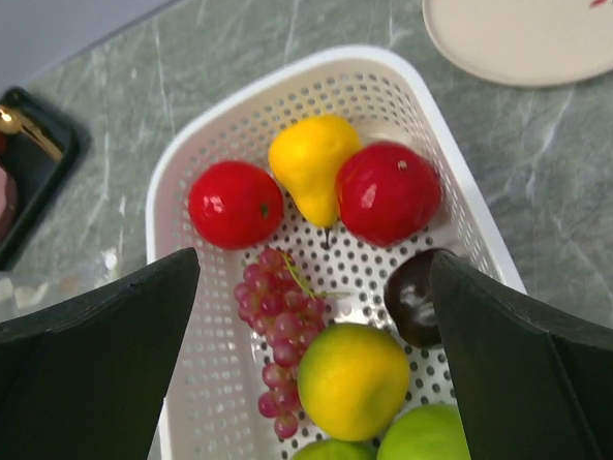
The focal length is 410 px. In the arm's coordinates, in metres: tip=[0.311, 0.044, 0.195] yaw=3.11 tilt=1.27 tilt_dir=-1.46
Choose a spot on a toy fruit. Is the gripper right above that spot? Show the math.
Toy fruit: pixel (354, 378)
Going straight down, the gripper lands at: (402, 304)
Gap right in the image ≈ -0.029 m
Gap up in the image ≈ -0.045 m
Image right, in the arm's axes = (cos(yaw), sin(yaw)) = (cos(3.11), sin(3.11)) = (-1.000, 0.032)
Image up, in the arm's axes = (-sin(yaw), cos(yaw)) = (-0.032, -1.000)
Move = gap right * image right + gap up * image up = -0.029 * (-1.000, 0.032) + (-0.045) * (-0.032, -1.000) = (0.030, 0.044) m
Target = tip + move = (0.311, 0.044) + (0.030, 0.044) = (0.341, 0.088) m
Length of the move = sqrt(0.030^2 + 0.044^2) = 0.053 m
Lined up (within 0.02 m)? 0.053 >= 0.02, so no
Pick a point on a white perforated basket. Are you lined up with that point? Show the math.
White perforated basket: pixel (379, 92)
Going straight down, the gripper lands at: (402, 304)
Gap right in the image ≈ -0.009 m
Gap up in the image ≈ 0.165 m
Image right, in the arm's axes = (cos(yaw), sin(yaw)) = (cos(3.11), sin(3.11)) = (-1.000, 0.032)
Image up, in the arm's axes = (-sin(yaw), cos(yaw)) = (-0.032, -1.000)
Move = gap right * image right + gap up * image up = -0.009 * (-1.000, 0.032) + 0.165 * (-0.032, -1.000) = (0.004, -0.165) m
Target = tip + move = (0.311, 0.044) + (0.004, -0.165) = (0.315, -0.121) m
Length of the move = sqrt(0.004^2 + (-0.165)^2) = 0.165 m
Lined up (within 0.02 m)? 0.165 >= 0.02, so no
